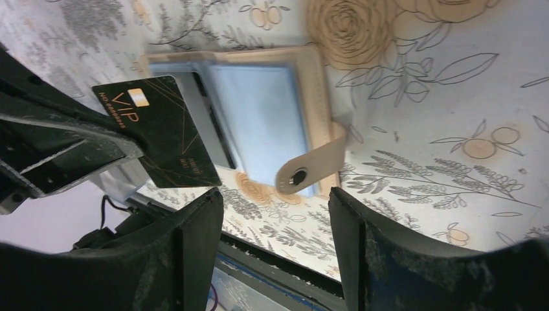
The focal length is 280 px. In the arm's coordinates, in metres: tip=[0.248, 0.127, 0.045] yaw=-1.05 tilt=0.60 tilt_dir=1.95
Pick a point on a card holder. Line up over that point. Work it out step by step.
Card holder: pixel (313, 168)
Where the gripper would land: (314, 147)
Gap right in the picture ≈ 0.014 m
Gap up in the picture ≈ 0.017 m (measured parallel to the ground, though from here the point appears below the landing spot)
Picture right, in the arm's axes = (cos(yaw), sin(yaw)) = (cos(-1.05), sin(-1.05)) = (0.498, -0.867)
Picture up, in the arm's axes = (-sin(yaw), cos(yaw)) = (0.867, 0.498)
Move = gap right × picture right + gap up × picture up = 0.014 × (0.498, -0.867) + 0.017 × (0.867, 0.498) = (0.022, -0.004) m
Target = tip + move = (0.248, 0.127) + (0.022, -0.004) = (0.270, 0.123) m
Length of the move = √(0.022² + (-0.004)²) = 0.022 m
Lined up before the move (within 0.02 m)? 0.022 ≥ 0.02, so no
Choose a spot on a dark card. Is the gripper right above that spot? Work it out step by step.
Dark card: pixel (144, 103)
Where the gripper would land: (314, 147)
Gap right in the picture ≈ -0.086 m
Gap up in the picture ≈ 0.029 m
Picture right, in the arm's axes = (cos(yaw), sin(yaw)) = (cos(-1.05), sin(-1.05)) = (0.498, -0.867)
Picture up, in the arm's axes = (-sin(yaw), cos(yaw)) = (0.867, 0.498)
Move = gap right × picture right + gap up × picture up = -0.086 × (0.498, -0.867) + 0.029 × (0.867, 0.498) = (-0.018, 0.089) m
Target = tip + move = (0.248, 0.127) + (-0.018, 0.089) = (0.230, 0.216) m
Length of the move = √((-0.018)² + 0.089²) = 0.091 m
Lined up (within 0.02 m)? 0.091 ≥ 0.02, so no
